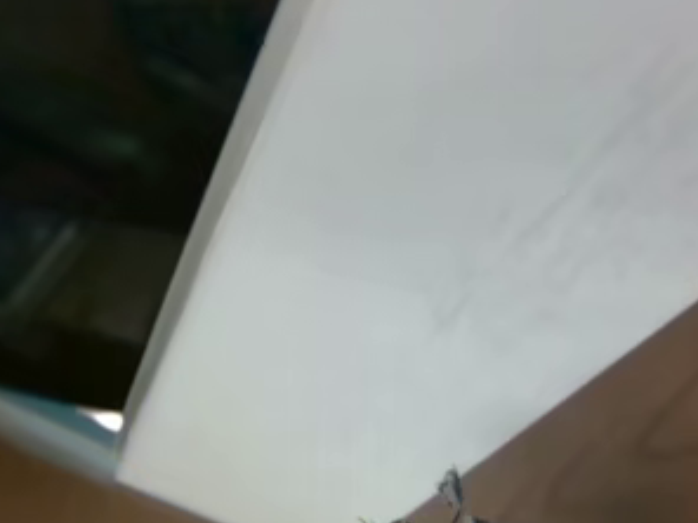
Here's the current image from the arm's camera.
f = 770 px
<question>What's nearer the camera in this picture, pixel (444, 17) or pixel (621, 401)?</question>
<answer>Pixel (444, 17).</answer>
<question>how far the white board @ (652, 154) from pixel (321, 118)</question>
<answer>Roughly 230 millimeters.</answer>
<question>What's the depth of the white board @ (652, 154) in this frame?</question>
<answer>Roughly 499 millimeters.</answer>
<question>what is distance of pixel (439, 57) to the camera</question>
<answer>Roughly 500 millimeters.</answer>
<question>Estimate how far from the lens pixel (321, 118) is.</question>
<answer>Roughly 560 millimeters.</answer>
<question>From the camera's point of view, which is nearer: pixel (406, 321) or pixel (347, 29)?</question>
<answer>Pixel (347, 29).</answer>
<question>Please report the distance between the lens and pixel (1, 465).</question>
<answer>Roughly 1073 millimeters.</answer>
